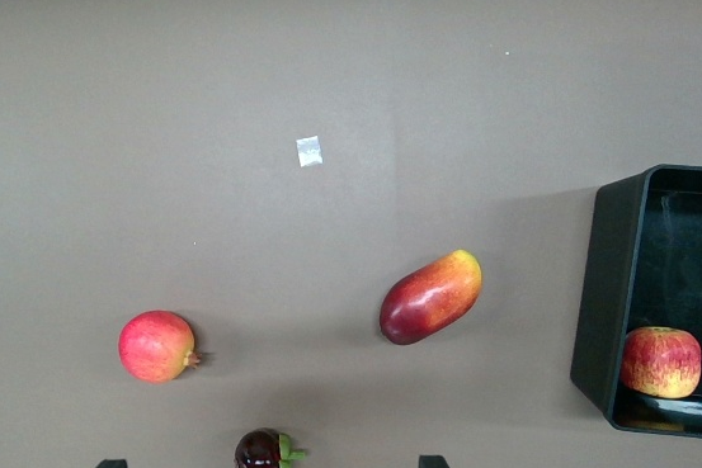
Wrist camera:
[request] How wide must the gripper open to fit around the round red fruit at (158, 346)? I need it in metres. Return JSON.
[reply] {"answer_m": 0.080}
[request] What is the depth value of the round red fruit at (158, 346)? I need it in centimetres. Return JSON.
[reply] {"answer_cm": 50.0}
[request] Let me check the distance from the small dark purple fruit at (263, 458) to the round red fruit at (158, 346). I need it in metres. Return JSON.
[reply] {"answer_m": 0.163}
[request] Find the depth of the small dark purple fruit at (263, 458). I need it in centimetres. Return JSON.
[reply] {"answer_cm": 52.5}
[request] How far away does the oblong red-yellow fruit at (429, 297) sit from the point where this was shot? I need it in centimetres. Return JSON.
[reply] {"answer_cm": 48.9}
